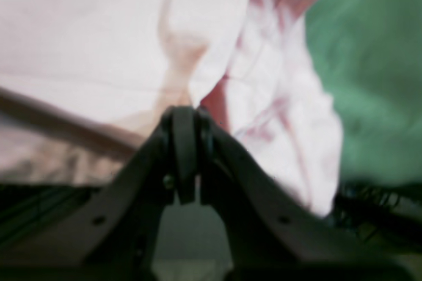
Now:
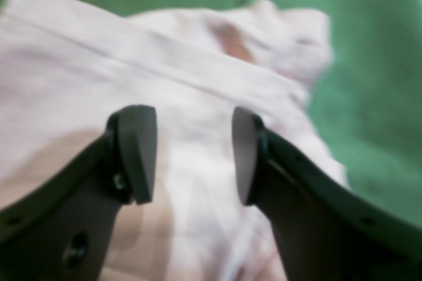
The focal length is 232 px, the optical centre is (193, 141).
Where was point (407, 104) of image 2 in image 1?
[406, 53]
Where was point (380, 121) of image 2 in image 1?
[376, 66]
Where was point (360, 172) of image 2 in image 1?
[349, 112]
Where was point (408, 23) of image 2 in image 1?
out of view
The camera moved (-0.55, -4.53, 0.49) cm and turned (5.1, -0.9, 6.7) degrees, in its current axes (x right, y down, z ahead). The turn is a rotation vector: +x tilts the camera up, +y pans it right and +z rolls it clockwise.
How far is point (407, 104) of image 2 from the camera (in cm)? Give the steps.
In image 1: (406, 53)
Lens distortion: small
Without the rotation = (406, 53) rotated by (-5.1, 0.9, -6.7) degrees = (395, 51)
Shift in y = 51 - 104 = -53 px
Pixels from centre = 51 - 141 = -90 px
Depth = (focal length × move down - pixels from centre × move ahead) / shift = (232 × (-4.53) - (-90) × 0.49) / (-53) = (-1050.96 - (-44.1)) / (-53) = -1006.86 / (-53) = 19.0 cm
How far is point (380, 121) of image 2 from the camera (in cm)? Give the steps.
In image 1: (376, 66)
Lens distortion: small
Without the rotation = (376, 66) rotated by (-5.1, 0.9, -6.7) degrees = (368, 67)
Shift in y = 67 - 121 = -54 px
Pixels from centre = 67 - 141 = -74 px
Depth = (focal length × move down - pixels from centre × move ahead) / shift = (232 × (-4.53) - (-74) × 0.49) / (-54) = (-1050.96 - (-36.26)) / (-54) = -1014.7 / (-54) = 18.8 cm
